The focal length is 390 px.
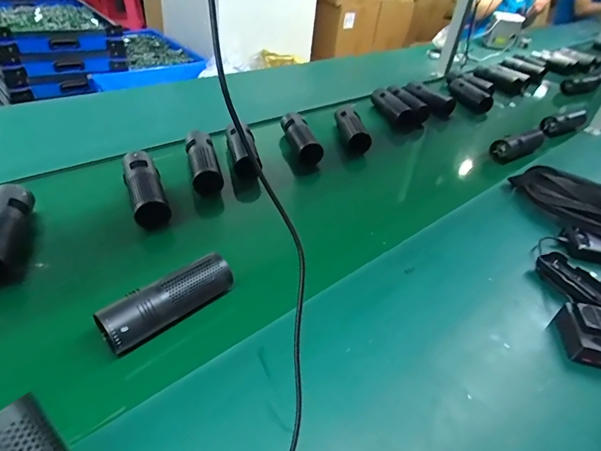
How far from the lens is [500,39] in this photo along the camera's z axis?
218.7 cm

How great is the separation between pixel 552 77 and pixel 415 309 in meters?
1.708

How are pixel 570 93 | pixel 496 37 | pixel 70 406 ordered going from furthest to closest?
pixel 496 37
pixel 570 93
pixel 70 406

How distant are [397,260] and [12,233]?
55.9cm

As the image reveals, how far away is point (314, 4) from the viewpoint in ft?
7.752

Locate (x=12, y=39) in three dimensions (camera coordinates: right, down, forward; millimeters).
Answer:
(-1070, -692, 1441)

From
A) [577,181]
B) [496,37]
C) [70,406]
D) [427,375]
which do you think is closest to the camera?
[427,375]

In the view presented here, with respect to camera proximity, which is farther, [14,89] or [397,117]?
[14,89]

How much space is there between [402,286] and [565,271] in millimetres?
283

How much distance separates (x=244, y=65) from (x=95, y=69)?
67.9 centimetres

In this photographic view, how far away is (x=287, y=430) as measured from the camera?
0.401 meters

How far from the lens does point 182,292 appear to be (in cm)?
47.8

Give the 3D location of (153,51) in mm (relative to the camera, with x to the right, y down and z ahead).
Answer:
(-819, -968, 2156)

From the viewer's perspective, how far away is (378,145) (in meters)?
1.192

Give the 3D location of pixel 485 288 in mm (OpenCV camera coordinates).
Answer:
(288, 99, 604)

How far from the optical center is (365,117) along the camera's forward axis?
1.161 metres

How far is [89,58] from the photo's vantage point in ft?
5.401

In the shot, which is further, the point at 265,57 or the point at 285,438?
the point at 265,57

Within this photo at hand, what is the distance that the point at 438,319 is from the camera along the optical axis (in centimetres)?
53.3

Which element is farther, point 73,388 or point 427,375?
point 73,388

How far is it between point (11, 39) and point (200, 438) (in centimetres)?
168.7

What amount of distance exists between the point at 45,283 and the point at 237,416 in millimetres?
359

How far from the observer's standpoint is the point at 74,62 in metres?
1.622
